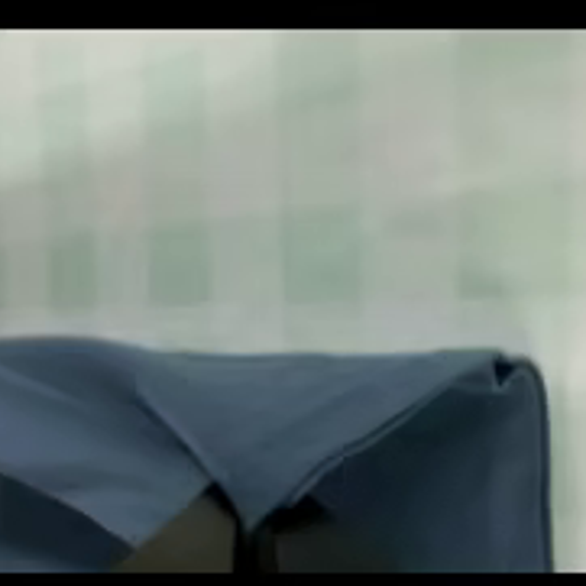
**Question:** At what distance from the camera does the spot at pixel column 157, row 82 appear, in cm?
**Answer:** 34.7 centimetres

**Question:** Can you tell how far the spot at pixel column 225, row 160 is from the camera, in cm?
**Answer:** 33.0 centimetres

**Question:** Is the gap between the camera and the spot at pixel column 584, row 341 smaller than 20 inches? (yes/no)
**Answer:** yes

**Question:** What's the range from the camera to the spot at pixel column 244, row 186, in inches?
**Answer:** 12.8 inches

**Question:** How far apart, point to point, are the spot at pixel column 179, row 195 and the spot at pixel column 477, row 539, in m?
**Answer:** 0.196 metres

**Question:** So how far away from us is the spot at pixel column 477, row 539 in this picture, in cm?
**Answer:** 26.3 centimetres

